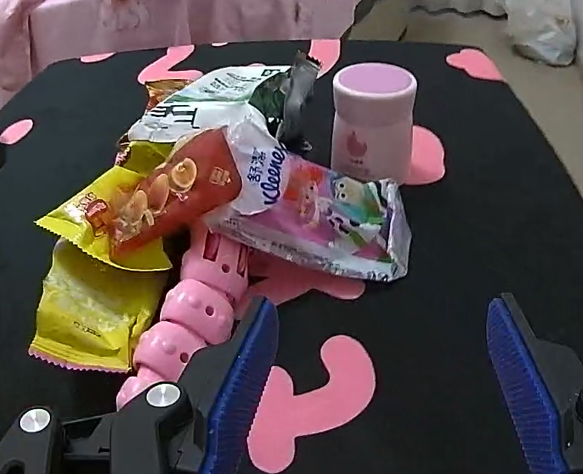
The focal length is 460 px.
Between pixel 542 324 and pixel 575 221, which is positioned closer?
pixel 542 324

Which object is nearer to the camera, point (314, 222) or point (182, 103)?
point (314, 222)

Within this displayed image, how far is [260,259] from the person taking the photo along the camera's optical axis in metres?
0.248

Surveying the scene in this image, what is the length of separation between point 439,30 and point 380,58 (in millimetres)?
1651

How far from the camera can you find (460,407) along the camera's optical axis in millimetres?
174

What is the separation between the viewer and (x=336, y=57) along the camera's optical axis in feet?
1.441

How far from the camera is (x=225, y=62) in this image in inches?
17.49

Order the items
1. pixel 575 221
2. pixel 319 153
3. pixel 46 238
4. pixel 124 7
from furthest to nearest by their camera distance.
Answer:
pixel 124 7, pixel 319 153, pixel 46 238, pixel 575 221

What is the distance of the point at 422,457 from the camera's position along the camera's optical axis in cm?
16.1

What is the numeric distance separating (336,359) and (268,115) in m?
0.137

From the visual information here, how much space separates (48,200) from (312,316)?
0.696ft

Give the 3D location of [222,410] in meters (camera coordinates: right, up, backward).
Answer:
(-0.014, -0.032, -0.081)

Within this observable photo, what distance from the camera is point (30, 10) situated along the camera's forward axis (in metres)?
0.622

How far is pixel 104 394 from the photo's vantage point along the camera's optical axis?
19.2 centimetres

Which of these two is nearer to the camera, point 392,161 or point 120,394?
point 120,394

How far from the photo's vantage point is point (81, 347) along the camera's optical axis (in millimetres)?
178

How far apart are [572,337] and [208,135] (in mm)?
200

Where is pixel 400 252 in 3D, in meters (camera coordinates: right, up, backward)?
(0.056, -0.008, -0.233)

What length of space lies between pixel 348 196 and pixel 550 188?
0.147m

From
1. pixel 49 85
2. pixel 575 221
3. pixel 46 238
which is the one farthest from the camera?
pixel 49 85

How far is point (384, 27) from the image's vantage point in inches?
53.27

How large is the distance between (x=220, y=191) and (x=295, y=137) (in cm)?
7.9

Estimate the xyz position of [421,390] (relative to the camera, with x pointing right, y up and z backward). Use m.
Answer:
(0.053, -0.066, -0.183)
